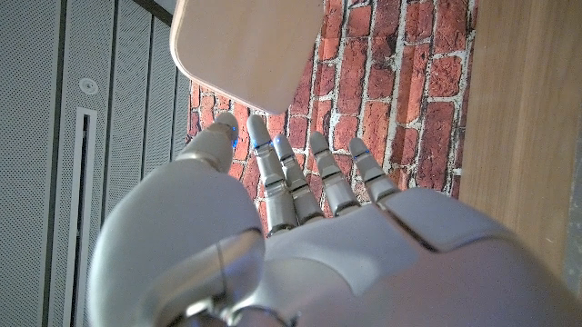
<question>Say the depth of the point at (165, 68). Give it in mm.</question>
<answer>Approximately 1358 millimetres</answer>
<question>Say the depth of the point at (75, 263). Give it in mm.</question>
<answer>Approximately 977 millimetres</answer>
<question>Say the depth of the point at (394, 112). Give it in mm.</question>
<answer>Approximately 496 millimetres</answer>
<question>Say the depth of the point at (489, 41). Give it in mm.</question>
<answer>Approximately 375 millimetres</answer>
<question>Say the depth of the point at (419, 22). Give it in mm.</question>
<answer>Approximately 491 millimetres</answer>
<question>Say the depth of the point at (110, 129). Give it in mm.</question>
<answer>Approximately 1079 millimetres</answer>
